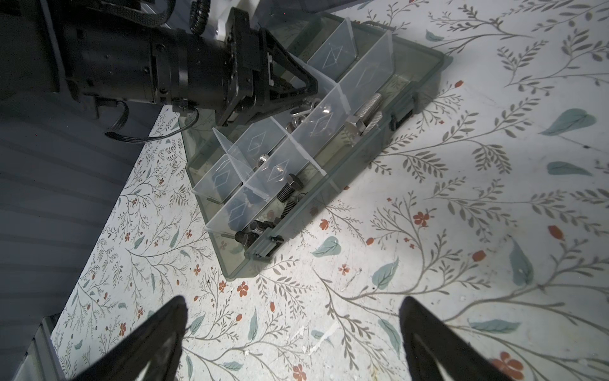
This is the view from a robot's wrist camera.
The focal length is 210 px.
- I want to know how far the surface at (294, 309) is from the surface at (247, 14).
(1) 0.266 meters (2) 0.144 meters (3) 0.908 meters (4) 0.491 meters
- 1
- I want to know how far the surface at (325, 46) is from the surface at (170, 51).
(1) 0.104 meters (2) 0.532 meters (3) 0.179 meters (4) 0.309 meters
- 3
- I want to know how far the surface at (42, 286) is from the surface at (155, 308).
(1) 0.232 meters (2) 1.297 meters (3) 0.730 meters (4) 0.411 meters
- 4
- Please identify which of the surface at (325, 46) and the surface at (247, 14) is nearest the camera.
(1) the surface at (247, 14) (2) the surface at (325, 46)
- 1
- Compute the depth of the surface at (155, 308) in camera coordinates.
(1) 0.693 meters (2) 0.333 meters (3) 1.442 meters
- 2
